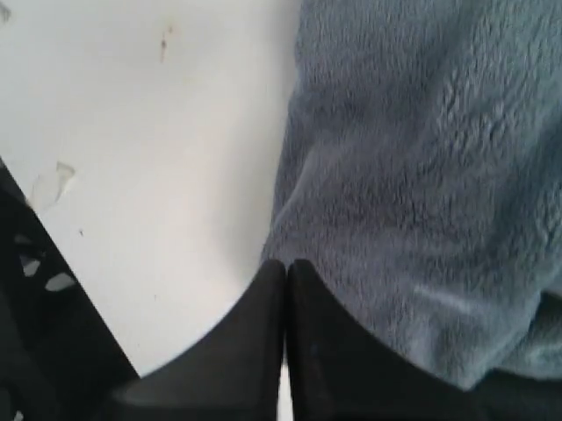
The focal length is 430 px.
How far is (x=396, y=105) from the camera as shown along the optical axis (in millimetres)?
155

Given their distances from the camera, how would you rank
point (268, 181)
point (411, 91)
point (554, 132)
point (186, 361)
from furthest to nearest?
point (268, 181) > point (411, 91) > point (554, 132) > point (186, 361)

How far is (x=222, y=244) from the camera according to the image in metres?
0.249

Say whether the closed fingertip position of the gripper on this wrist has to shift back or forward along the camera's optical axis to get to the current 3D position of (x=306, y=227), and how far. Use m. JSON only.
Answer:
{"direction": "forward", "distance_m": 0.049}

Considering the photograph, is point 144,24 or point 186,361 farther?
point 144,24

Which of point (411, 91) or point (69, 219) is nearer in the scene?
point (411, 91)

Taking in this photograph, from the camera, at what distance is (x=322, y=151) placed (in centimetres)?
18.4

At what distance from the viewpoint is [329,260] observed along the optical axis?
164 mm

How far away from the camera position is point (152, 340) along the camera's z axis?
270 mm

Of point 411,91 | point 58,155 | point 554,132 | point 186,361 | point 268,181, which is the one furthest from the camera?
point 58,155

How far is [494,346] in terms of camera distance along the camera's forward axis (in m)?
0.154

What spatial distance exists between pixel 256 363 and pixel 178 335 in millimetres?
216

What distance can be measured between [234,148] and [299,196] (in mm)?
77

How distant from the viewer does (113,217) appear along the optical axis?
26.4cm

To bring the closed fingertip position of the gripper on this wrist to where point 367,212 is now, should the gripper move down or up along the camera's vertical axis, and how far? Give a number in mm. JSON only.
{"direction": "up", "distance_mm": 27}

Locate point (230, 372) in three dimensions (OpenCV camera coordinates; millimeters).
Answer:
(-7, 26, 62)

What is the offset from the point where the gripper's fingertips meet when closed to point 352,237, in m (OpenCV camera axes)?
(0.025, -0.018, 0.038)

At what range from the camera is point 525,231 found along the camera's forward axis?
0.404ft

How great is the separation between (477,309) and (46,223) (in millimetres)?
251

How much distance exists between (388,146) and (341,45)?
0.162 feet

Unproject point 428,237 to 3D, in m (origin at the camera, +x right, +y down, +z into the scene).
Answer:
(0.048, 0.014, 0.140)

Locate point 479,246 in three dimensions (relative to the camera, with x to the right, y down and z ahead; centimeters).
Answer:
(6.0, 1.6, 13.1)

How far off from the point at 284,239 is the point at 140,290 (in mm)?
132

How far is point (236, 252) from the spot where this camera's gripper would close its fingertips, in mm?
130

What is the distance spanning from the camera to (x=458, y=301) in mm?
147

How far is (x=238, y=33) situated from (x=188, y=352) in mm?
193

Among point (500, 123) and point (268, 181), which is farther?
point (268, 181)
